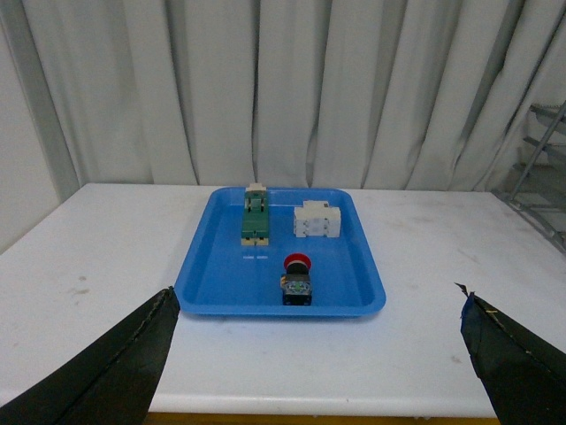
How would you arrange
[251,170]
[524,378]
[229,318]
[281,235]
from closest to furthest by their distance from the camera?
[524,378] → [229,318] → [281,235] → [251,170]

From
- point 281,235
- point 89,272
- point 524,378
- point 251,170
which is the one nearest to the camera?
point 524,378

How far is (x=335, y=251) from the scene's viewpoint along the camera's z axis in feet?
1.826

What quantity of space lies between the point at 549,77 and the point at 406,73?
0.823ft

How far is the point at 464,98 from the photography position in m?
0.624

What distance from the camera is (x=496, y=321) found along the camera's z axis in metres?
0.086

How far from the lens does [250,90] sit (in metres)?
0.622

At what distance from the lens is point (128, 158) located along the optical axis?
70.8 centimetres

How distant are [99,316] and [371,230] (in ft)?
1.431

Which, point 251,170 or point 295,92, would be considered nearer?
point 295,92

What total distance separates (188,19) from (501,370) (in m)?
0.616

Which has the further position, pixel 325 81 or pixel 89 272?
pixel 325 81

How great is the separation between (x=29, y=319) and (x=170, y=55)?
0.446 m

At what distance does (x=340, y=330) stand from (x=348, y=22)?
464 mm

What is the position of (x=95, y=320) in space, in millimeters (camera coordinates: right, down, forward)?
(-228, 124, 425)

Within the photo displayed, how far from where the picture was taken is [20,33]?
0.572m

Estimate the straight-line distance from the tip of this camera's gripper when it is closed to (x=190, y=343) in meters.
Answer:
0.342

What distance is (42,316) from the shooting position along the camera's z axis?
1.410ft

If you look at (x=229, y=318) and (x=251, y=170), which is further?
(x=251, y=170)

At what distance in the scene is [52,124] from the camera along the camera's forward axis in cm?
65.7

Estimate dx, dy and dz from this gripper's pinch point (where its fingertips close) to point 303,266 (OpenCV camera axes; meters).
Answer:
(0.019, 0.044, 0.374)

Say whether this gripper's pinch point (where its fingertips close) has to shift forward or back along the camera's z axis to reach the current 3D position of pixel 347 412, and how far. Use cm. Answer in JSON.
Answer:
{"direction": "forward", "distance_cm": 24.4}

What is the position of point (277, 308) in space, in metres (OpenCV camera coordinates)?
(-0.006, 0.106, 0.414)

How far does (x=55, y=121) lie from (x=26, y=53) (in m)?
0.120

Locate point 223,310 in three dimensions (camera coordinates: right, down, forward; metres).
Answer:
(-0.070, 0.109, 0.416)

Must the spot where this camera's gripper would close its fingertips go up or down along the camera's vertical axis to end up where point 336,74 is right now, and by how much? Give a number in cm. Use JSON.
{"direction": "up", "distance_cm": 26.4}

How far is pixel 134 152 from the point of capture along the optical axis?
700mm
